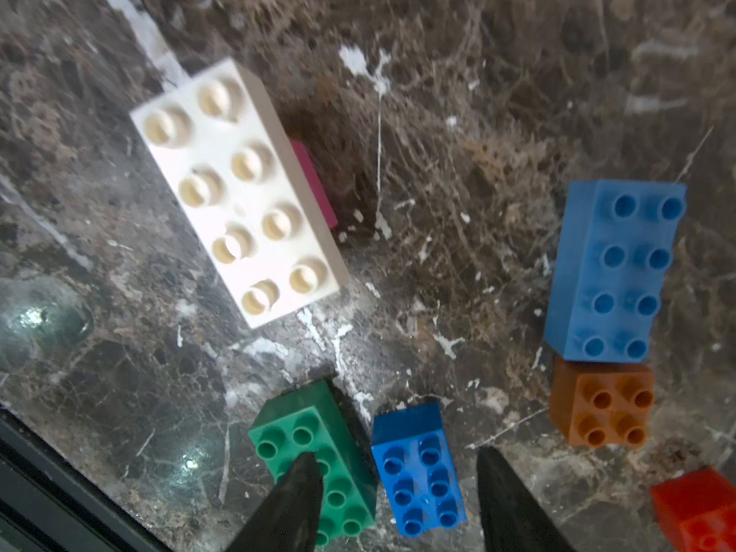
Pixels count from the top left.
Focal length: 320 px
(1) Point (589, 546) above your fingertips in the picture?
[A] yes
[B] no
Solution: B
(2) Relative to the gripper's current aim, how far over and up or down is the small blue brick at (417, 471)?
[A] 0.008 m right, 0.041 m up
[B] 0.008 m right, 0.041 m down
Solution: B
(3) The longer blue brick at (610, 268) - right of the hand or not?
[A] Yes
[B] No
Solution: A
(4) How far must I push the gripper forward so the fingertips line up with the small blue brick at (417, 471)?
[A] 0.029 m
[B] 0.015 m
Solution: A
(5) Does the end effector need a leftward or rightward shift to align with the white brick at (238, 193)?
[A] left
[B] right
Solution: A
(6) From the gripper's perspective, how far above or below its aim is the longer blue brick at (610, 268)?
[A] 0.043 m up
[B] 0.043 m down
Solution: A
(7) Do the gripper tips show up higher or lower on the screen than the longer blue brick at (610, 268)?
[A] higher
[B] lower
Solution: B
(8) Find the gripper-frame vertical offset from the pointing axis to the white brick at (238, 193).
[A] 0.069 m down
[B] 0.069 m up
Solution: B
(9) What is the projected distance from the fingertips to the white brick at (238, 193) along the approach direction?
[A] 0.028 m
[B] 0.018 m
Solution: A
